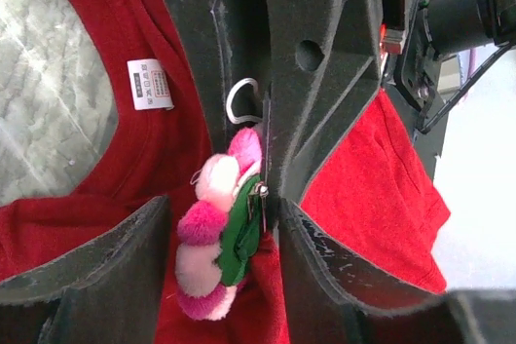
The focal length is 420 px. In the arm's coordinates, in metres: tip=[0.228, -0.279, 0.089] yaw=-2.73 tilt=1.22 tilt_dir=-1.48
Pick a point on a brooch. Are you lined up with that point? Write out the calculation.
Brooch: pixel (214, 224)
Going straight down, the gripper lands at: (224, 207)
Gap right in the image ~ -0.016 m
Gap up in the image ~ -0.007 m
Image right, in the arm's axes = (cos(yaw), sin(yaw)) = (cos(-2.73), sin(-2.73)) = (-0.916, -0.400)
Image up, in the arm's axes = (-sin(yaw), cos(yaw)) = (0.400, -0.916)
Move = gap right * image right + gap up * image up = -0.016 * (-0.916, -0.400) + (-0.007) * (0.400, -0.916) = (0.012, 0.013) m
Target = tip + move = (0.228, -0.279) + (0.012, 0.013) = (0.240, -0.266) m
Distance to move = sqrt(0.012**2 + 0.013**2) = 0.018 m
Lined up (within 0.02 m)? 0.018 < 0.02, so yes
